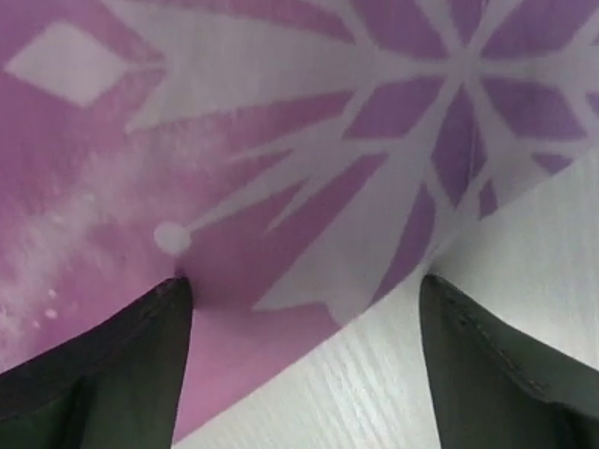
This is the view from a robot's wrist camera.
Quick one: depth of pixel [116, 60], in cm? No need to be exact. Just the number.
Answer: 12
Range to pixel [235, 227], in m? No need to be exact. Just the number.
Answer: 0.14
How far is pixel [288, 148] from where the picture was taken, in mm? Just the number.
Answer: 125
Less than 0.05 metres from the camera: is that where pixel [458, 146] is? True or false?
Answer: False.
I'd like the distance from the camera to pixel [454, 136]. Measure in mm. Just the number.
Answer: 116
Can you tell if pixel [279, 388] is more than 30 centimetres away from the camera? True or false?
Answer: False.
